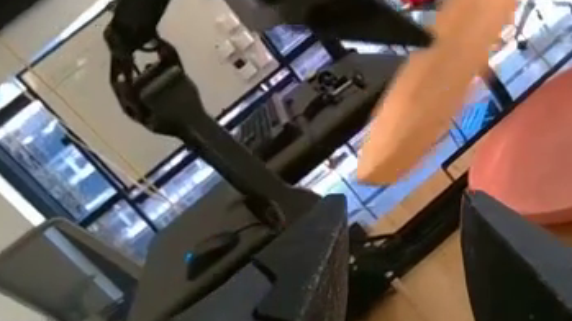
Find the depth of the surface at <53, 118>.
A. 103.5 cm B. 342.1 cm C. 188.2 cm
B. 342.1 cm
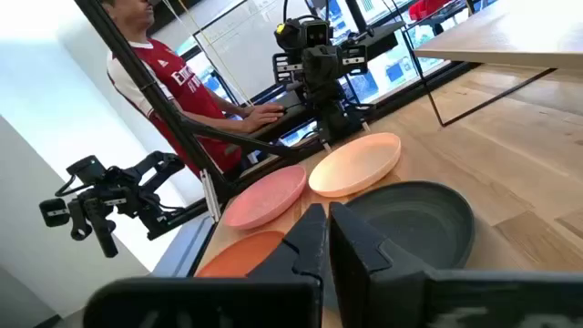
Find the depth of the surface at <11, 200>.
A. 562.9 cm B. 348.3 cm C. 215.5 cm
C. 215.5 cm
